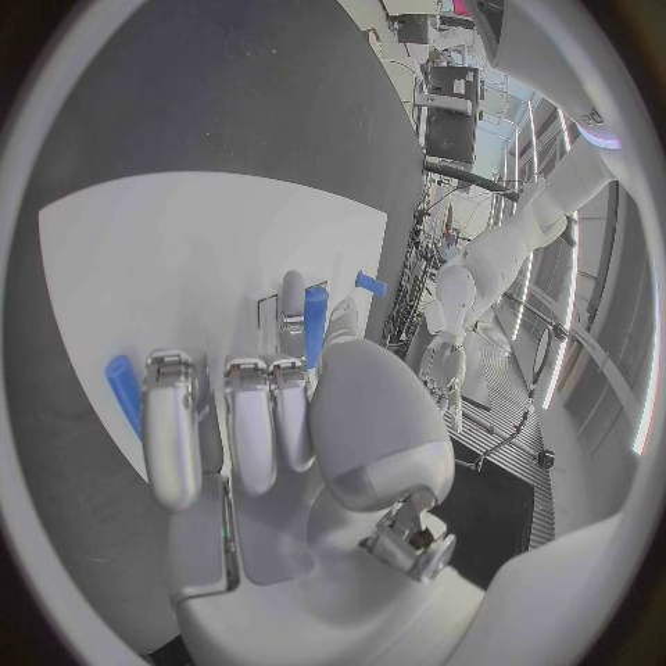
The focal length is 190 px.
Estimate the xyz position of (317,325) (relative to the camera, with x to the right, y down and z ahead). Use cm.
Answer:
(-0.8, -0.5, 16.4)

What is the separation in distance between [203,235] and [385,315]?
512 mm

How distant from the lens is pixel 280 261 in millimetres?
140

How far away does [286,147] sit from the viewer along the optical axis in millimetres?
110

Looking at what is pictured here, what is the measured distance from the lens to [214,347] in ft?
0.371

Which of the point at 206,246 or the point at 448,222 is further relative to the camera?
the point at 448,222

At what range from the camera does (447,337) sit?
1.080 ft

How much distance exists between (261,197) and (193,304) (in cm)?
7.0

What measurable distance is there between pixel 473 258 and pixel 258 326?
0.394 m

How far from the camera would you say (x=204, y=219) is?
0.083 meters

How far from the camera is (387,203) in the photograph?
29.3cm

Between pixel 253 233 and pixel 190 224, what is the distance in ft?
0.139

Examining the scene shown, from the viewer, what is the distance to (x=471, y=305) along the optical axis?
284 millimetres

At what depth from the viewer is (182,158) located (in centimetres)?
6.3

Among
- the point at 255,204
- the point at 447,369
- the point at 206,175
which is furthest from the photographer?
the point at 447,369

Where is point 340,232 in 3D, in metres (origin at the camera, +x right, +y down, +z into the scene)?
(0.015, -0.089, 0.196)

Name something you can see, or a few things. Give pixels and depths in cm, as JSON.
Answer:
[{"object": "blue peg", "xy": [315, 319], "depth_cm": 16.1}]

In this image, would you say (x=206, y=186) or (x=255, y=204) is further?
(x=255, y=204)
